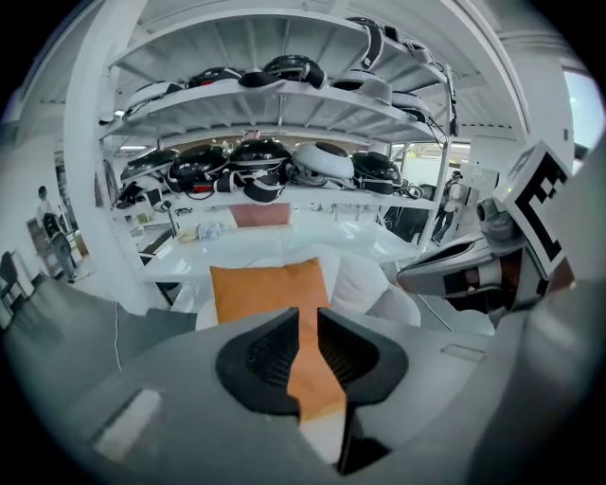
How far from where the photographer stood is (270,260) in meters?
0.556

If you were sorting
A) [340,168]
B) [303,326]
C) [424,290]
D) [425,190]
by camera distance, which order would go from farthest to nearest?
[425,190] → [340,168] → [303,326] → [424,290]

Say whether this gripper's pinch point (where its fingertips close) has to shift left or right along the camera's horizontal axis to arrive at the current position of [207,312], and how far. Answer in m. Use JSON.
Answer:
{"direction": "left", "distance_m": 0.329}

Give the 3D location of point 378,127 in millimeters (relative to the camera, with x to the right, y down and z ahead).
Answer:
(455, -703, 694)

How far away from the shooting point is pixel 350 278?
1.882ft

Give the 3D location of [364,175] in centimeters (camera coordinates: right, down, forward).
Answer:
(33.5, -36.7, 73.8)

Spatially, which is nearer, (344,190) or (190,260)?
(344,190)

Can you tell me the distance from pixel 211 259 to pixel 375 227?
1.308 metres

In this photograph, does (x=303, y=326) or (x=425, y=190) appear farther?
(x=425, y=190)

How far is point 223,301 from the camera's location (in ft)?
1.168

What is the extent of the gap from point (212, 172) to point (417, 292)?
0.772 metres

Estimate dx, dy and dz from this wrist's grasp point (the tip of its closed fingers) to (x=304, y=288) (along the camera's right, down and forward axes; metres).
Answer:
(-0.010, 0.097, 0.324)

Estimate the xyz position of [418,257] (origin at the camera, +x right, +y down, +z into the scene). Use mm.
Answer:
(845, 126, 905)

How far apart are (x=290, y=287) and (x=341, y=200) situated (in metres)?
0.418

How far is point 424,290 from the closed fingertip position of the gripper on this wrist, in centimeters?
11.6

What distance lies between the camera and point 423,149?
3.128m

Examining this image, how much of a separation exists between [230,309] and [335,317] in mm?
372

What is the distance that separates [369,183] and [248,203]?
0.549 meters

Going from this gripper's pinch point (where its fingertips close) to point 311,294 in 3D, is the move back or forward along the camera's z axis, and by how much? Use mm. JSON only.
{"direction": "forward", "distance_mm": 327}

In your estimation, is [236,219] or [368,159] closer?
[368,159]

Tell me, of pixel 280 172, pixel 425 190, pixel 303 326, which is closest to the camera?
pixel 303 326

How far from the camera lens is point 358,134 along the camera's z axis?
0.934 metres

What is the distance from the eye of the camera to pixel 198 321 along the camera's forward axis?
14.89 inches

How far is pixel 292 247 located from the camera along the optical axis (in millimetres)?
915

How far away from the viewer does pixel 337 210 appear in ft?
8.797

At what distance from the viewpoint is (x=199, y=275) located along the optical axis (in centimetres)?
63.7

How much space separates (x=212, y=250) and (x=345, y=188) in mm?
877
